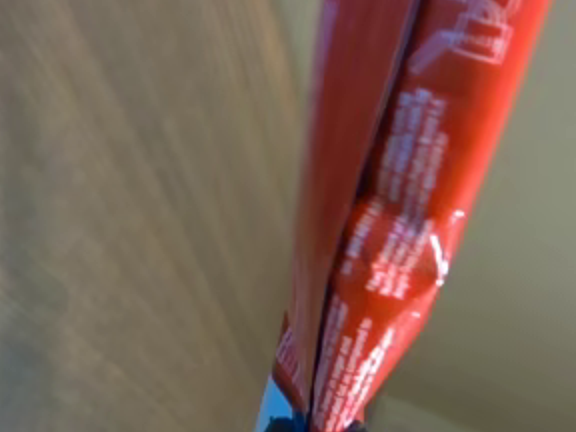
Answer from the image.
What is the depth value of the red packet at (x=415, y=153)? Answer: 72 millimeters
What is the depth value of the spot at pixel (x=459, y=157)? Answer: 72 millimeters
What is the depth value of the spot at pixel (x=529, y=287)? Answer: 420 millimeters
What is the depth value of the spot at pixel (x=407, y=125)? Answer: 72 millimeters
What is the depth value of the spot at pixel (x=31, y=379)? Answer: 217 millimeters
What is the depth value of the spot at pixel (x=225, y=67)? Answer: 275 millimeters
